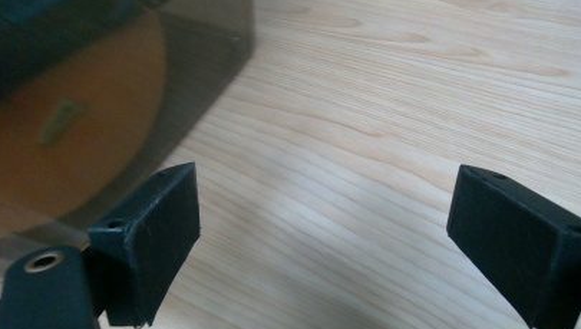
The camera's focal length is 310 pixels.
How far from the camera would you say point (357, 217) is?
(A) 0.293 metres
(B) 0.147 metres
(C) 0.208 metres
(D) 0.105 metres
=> B
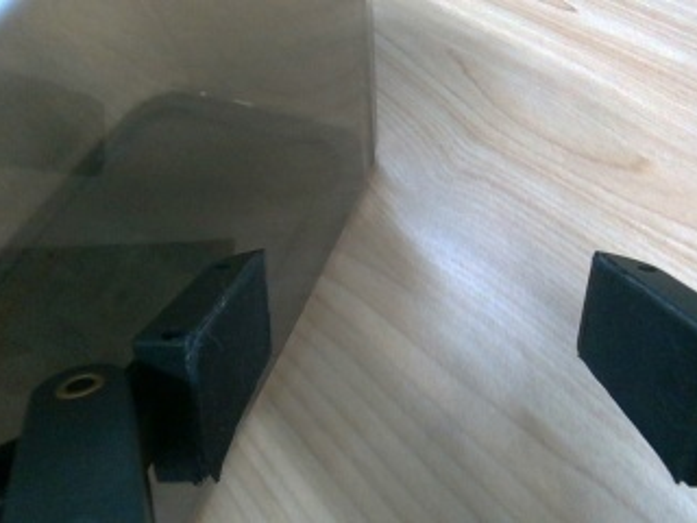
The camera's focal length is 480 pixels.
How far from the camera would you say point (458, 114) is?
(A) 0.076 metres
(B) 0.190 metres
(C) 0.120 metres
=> B
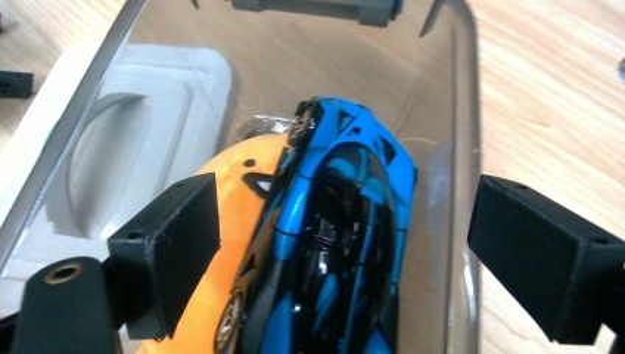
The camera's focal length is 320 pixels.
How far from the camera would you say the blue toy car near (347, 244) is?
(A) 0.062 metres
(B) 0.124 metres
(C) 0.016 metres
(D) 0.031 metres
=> B
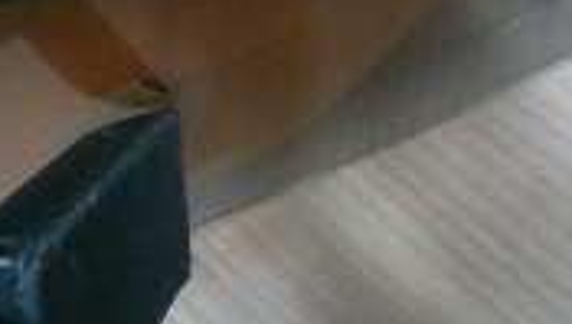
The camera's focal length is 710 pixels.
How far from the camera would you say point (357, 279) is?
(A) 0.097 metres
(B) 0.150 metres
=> B
